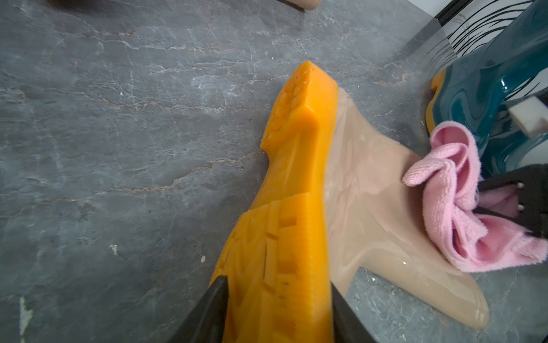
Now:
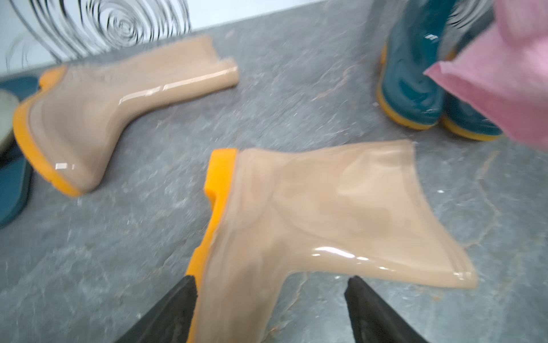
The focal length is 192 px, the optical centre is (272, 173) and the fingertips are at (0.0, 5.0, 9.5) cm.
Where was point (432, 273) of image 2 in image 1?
[462, 303]
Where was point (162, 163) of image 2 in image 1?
[194, 40]
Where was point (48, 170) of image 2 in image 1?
out of view
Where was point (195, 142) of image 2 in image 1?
[245, 42]
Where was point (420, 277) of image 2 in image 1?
[445, 303]
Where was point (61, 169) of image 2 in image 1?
out of view
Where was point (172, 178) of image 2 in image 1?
[206, 71]
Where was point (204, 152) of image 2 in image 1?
[256, 63]
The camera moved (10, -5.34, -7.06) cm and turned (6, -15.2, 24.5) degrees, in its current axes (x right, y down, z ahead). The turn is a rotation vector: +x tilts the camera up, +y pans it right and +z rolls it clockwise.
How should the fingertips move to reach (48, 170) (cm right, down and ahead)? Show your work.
Match in image 1: out of view, so can't triangulate
Depth by eye ≈ 19.9 cm
Right of the camera = (x − centre x) × depth / focal length = (48 − 272) × 19.9 / 192 = -23.2 cm
Down from the camera = (y − centre y) × depth / focal length = (170 − 173) × 19.9 / 192 = -0.3 cm
From the fingertips = (right, down, depth) − fingertips = (-23.2, -0.3, 19.9) − (0.0, 5.0, 9.5) = (-23.2, -5.3, 10.4) cm
Between the fingers? no
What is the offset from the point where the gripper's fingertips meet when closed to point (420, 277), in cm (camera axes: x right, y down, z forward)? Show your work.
Match in image 1: (445, 303)
Lens distortion: small
Without the rotation = (445, 303) rotated by (-6, 15.2, -24.5) degrees = (668, 255)
Disparity in x = 668 − 420 = 248 px
Pixels from centre = 668 − 272 = 396 px
Depth = (focal length × move right − pixels from centre × move ahead) / disparity = (192 × 10 − 396 × (-7.06)) / 248 = (1920 − (-2795.76)) / 248 = 4715.76 / 248 = 19.0 cm
Right of the camera ≈ 14.7 cm
Down from the camera ≈ 9.6 cm
From the fingertips = (right, down, depth) − fingertips = (14.7, 9.6, 19.0) − (0.0, 5.0, 9.5) = (14.7, 4.6, 9.5) cm
Between the fingers? no
